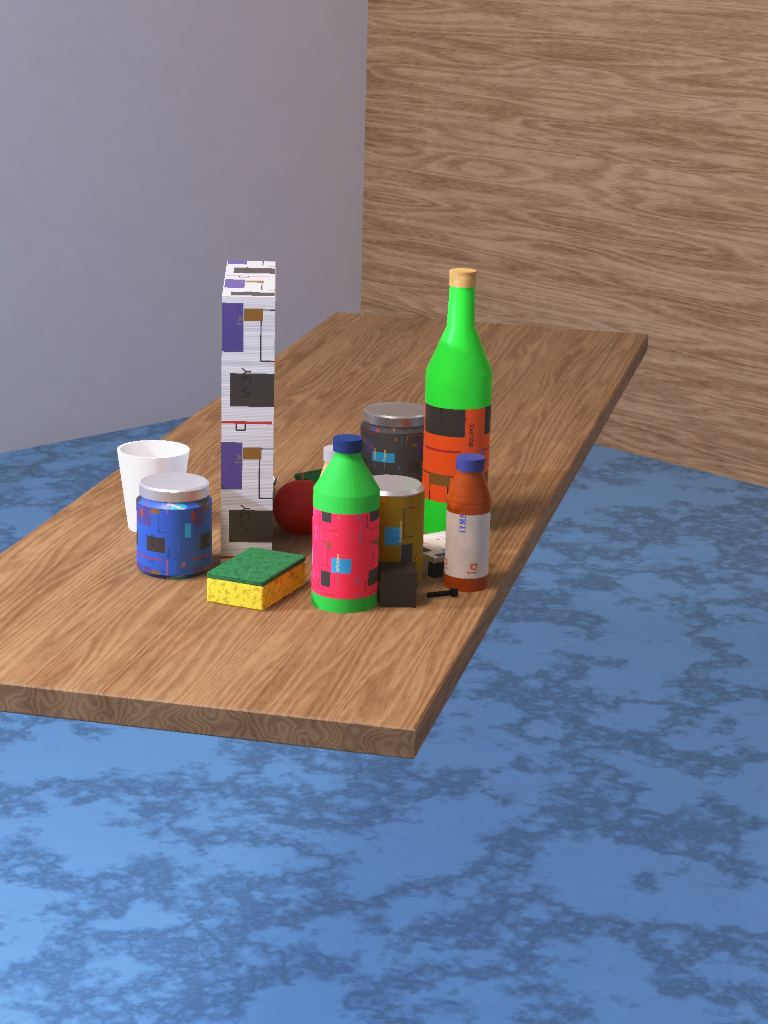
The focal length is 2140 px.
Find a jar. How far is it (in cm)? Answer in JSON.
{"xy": [174, 525], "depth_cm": 224.0}
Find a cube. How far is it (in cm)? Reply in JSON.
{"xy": [397, 584], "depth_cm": 218.7}
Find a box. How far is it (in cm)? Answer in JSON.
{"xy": [247, 406], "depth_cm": 226.7}
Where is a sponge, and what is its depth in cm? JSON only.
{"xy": [255, 578], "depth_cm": 216.9}
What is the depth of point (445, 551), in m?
2.256
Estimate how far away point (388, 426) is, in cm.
252.9
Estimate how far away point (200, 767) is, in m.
3.941
